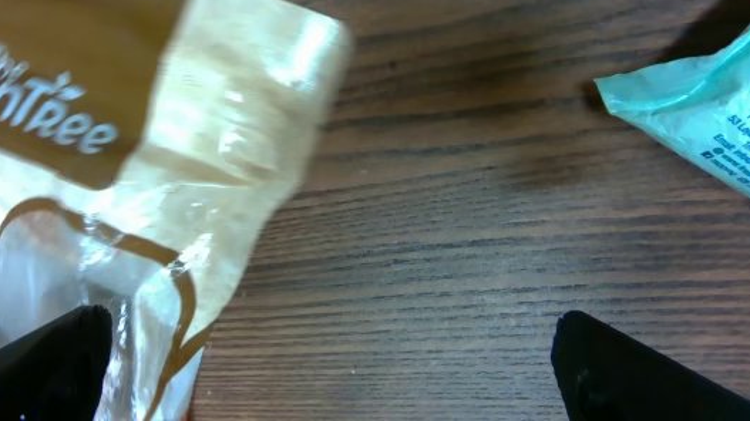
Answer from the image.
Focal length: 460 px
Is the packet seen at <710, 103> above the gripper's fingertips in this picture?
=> Yes.
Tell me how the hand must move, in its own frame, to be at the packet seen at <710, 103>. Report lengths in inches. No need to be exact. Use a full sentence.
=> Seen from the gripper's frame, the fingertips reach the packet seen at <710, 103> by moving 3 inches to the right, 2 inches up and 1 inch forward.
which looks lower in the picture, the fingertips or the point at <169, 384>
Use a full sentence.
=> In the picture, the point at <169, 384> appears lower than the fingertips.
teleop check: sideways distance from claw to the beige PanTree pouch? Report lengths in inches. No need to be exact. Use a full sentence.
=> The off-center distance of the beige PanTree pouch from the gripper centerline is 3 inches to the left.
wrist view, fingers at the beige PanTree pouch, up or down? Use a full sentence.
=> In the gripper's camera frame, the direction toward the beige PanTree pouch is up.
